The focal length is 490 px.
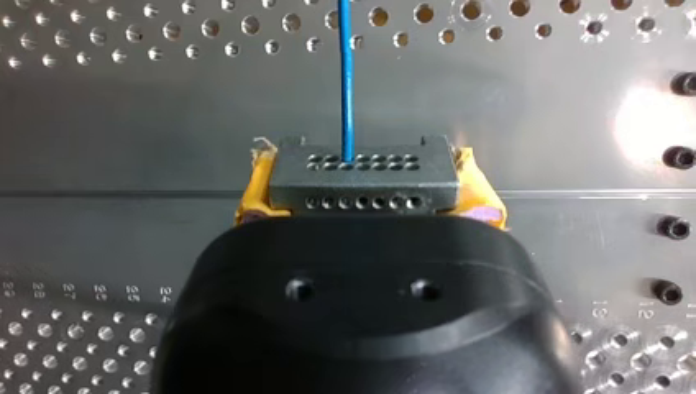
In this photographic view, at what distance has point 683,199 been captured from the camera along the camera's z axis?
0.213 metres

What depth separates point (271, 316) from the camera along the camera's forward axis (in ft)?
0.231

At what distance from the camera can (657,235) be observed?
21.8cm

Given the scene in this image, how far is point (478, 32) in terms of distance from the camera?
213mm

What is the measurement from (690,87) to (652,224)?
59 mm

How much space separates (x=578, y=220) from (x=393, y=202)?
0.144 metres

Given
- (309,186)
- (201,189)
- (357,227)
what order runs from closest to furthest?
1. (357,227)
2. (309,186)
3. (201,189)

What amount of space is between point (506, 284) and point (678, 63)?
183 millimetres

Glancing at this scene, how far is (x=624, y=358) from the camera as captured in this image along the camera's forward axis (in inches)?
9.11

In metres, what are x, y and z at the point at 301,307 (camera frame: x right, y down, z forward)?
(-0.007, 0.015, 0.072)

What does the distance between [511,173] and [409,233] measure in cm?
15.3

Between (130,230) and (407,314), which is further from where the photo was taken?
(130,230)

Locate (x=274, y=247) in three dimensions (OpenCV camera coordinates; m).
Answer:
(-0.012, 0.008, 0.083)

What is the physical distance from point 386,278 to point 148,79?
21.1 centimetres

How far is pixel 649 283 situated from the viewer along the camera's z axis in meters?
0.222

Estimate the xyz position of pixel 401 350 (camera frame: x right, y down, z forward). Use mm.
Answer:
(7, 20, 65)

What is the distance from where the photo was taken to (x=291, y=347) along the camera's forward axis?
6.7 centimetres

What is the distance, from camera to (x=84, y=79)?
251 mm

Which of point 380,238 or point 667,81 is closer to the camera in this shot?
point 380,238

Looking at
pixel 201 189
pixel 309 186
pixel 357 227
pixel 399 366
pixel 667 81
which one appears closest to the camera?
pixel 399 366

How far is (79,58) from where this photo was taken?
0.249 m

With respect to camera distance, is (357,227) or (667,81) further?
(667,81)

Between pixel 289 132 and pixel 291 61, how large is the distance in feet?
0.108
